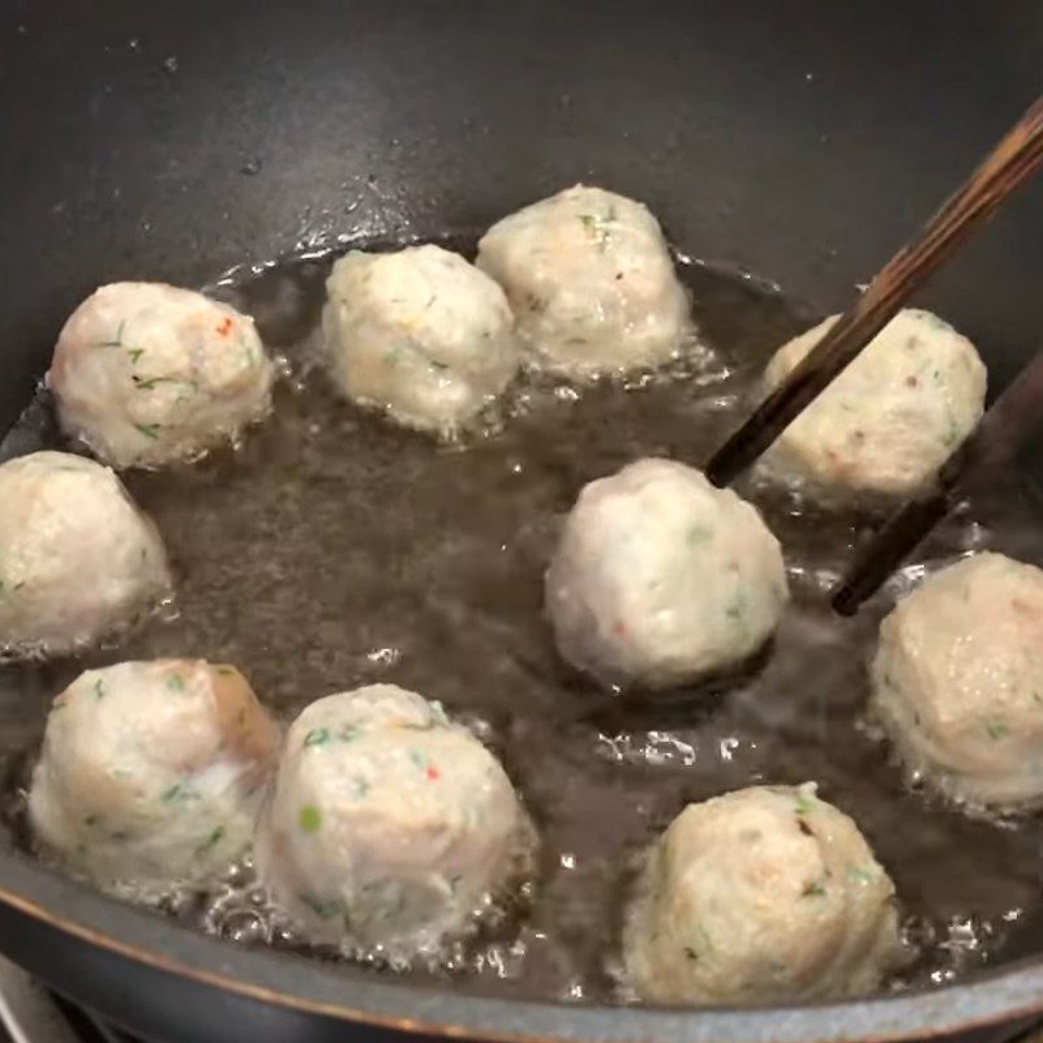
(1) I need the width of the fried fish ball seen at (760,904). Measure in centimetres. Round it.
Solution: 4 centimetres
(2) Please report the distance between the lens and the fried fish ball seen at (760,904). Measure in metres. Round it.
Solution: 0.36 metres
